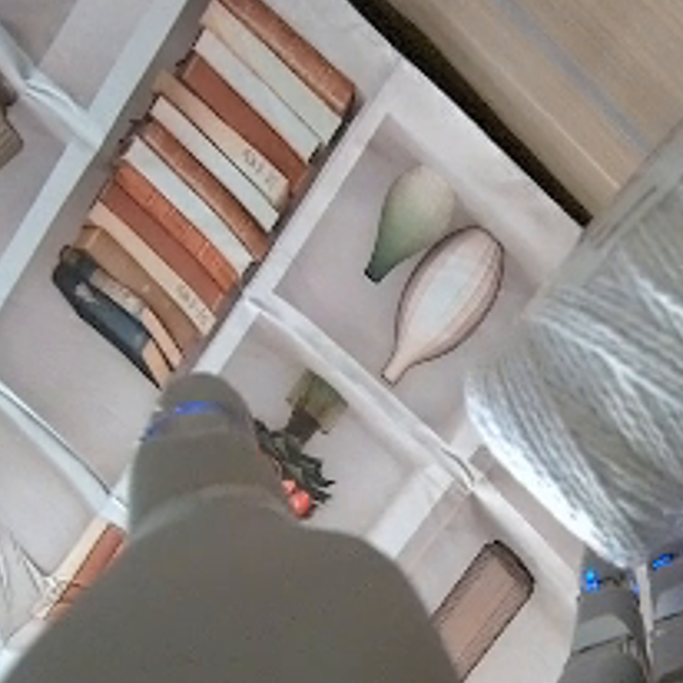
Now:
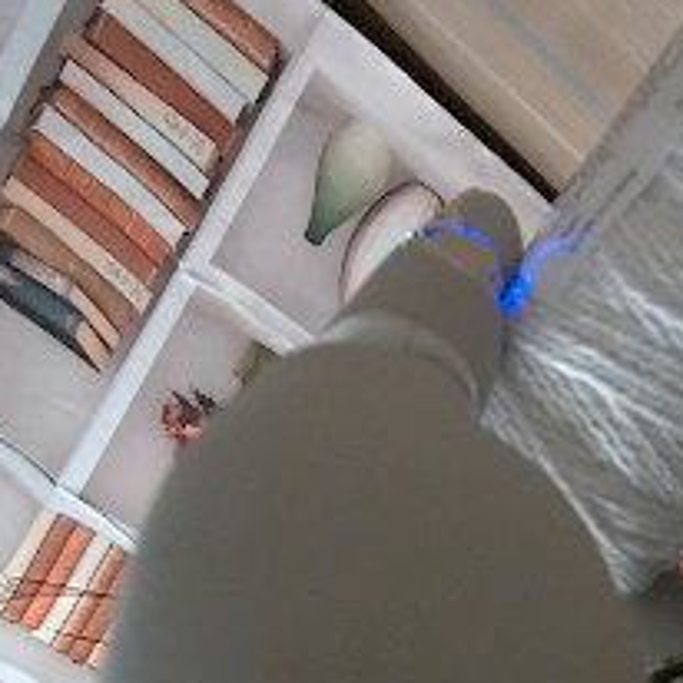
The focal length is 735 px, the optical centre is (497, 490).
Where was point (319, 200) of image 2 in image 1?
[382, 239]
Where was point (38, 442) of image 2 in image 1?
[98, 453]
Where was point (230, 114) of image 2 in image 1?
[304, 153]
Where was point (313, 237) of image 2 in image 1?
[373, 274]
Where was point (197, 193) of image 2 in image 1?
[266, 226]
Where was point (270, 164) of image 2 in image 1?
[337, 202]
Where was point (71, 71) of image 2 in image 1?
[162, 106]
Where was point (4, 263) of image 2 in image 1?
[84, 281]
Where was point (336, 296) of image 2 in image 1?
[391, 333]
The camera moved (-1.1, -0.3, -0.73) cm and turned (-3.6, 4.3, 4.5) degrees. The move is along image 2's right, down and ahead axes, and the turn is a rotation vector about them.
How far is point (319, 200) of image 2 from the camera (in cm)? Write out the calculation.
In image 1: (382, 239)
Lens distortion: small, but non-square pixels can throw off triangulation
Estimated depth ~ 52.6 cm
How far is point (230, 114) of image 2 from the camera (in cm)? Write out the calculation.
In image 1: (304, 153)
Lens distortion: small, but non-square pixels can throw off triangulation
Estimated depth ~ 50.4 cm
